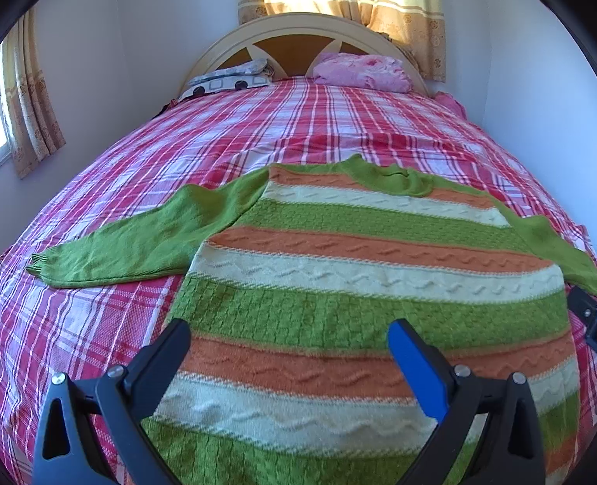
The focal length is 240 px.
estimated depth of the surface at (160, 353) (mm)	72
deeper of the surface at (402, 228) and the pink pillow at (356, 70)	pink pillow at (356, 70)
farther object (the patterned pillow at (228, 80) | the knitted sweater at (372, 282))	patterned pillow
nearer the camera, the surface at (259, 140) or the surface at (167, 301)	surface at (167, 301)
